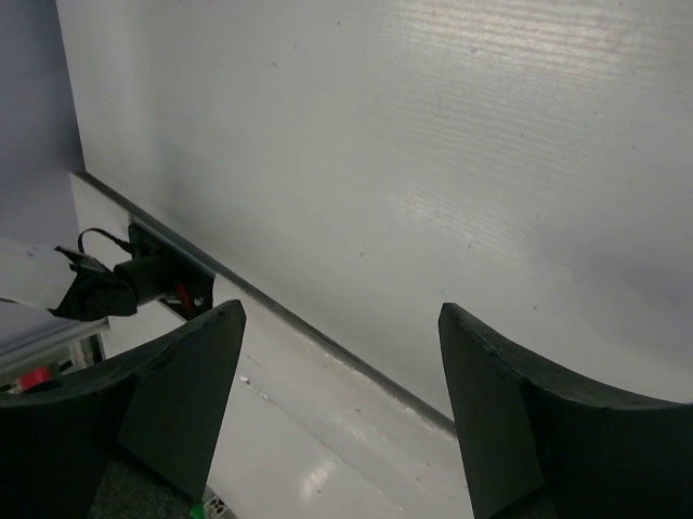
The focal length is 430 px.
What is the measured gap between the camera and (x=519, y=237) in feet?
0.899

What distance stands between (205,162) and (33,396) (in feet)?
1.424

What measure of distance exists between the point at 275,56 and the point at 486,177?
0.207 m

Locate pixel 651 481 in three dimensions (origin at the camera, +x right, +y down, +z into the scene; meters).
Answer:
(0.034, 0.026, 0.048)

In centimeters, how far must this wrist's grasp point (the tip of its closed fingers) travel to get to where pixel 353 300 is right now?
24.0

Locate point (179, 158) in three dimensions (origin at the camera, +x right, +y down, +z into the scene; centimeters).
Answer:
(-20.8, -11.6, 49.8)

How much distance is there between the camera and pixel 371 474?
1.495 ft

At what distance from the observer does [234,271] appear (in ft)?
1.644

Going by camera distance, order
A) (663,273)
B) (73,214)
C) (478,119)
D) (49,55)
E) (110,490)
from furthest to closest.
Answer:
1. (73,214)
2. (49,55)
3. (478,119)
4. (663,273)
5. (110,490)

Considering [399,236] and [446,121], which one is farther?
[399,236]

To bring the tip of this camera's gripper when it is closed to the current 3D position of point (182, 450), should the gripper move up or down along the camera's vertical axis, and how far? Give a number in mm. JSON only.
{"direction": "down", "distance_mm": 27}

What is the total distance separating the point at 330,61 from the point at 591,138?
0.634 ft

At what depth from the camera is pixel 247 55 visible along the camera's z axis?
1.229ft

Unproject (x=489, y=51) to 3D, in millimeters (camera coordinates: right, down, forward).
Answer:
(79, -121, 249)

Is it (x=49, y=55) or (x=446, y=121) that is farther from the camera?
(x=49, y=55)

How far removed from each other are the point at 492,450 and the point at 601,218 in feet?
0.640

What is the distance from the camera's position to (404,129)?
11.85 inches

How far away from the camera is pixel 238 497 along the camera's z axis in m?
0.726

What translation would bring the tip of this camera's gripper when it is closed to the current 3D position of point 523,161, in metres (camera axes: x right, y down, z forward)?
(0.108, -0.077, 0.108)

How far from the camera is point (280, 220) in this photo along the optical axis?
1.369ft

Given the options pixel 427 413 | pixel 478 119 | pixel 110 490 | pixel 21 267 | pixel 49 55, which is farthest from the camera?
pixel 49 55

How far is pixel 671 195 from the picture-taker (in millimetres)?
216

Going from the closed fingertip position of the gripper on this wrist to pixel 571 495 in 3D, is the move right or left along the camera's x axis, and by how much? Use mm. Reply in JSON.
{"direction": "right", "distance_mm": 39}

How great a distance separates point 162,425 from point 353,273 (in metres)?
0.291

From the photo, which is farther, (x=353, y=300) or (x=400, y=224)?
(x=353, y=300)

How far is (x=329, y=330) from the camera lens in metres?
0.425

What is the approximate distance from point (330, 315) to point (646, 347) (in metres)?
0.259
